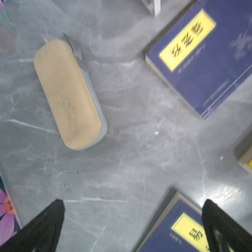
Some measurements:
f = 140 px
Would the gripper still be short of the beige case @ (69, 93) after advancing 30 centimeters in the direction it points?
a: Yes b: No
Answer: b: No
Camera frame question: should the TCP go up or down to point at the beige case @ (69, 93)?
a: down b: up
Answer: b: up
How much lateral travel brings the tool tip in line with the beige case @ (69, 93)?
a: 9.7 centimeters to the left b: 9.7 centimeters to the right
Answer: a: 9.7 centimeters to the left
